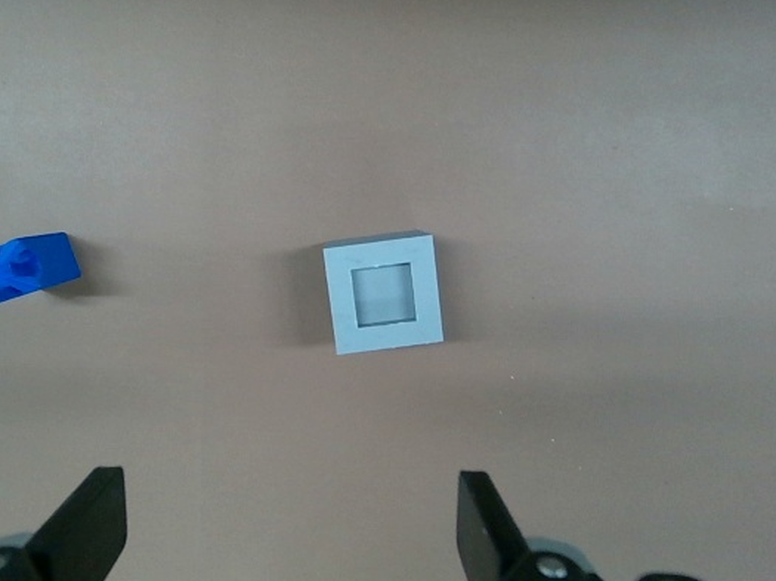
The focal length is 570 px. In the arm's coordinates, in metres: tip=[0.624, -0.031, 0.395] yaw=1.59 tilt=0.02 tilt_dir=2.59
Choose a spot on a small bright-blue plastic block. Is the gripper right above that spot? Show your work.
Small bright-blue plastic block: at (30, 265)
Where the gripper would land: (326, 283)
Gap right in the picture ≈ -0.245 m
Gap up in the picture ≈ 0.031 m
Picture right, in the arm's axes = (cos(yaw), sin(yaw)) = (cos(1.59), sin(1.59)) = (-0.019, 1.000)
Picture up, in the arm's axes = (-sin(yaw), cos(yaw)) = (-1.000, -0.019)
Move = gap right × picture right + gap up × picture up = -0.245 × (-0.019, 1.000) + 0.031 × (-1.000, -0.019) = (-0.026, -0.246) m
New position = tip + move = (0.624, -0.031) + (-0.026, -0.246) = (0.598, -0.277) m
Length of the move = √((-0.026)² + (-0.246)²) = 0.247 m
Lined up (within 0.02 m)? 0.247 ≥ 0.02, so no
